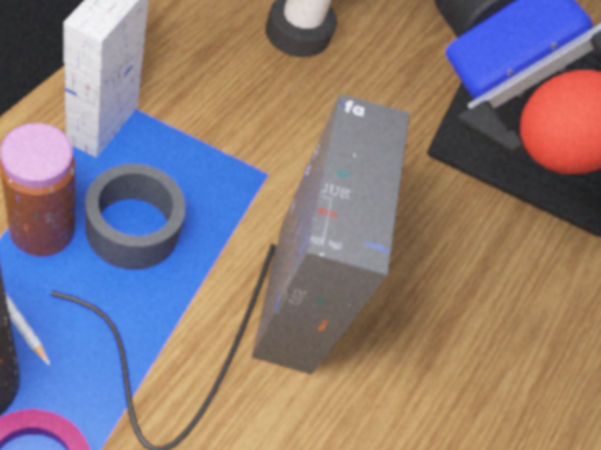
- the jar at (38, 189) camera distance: 63 cm.
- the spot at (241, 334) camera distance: 73 cm.
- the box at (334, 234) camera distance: 58 cm.
